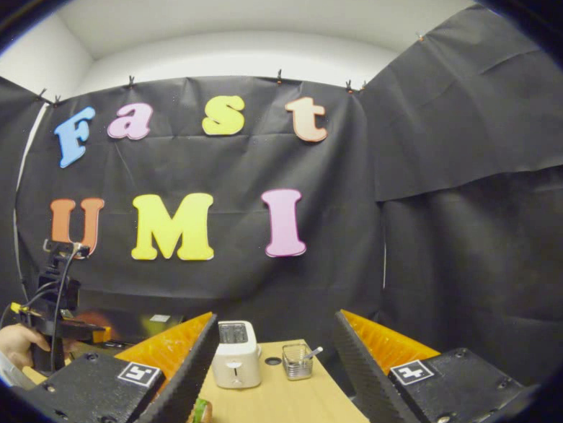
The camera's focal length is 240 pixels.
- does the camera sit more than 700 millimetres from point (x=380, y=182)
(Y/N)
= Y.
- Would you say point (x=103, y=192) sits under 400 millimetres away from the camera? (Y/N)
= N.
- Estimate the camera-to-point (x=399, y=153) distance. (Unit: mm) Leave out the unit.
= 818
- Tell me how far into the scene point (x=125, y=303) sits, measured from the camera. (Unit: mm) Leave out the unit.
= 740
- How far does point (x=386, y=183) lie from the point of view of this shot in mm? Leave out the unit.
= 910
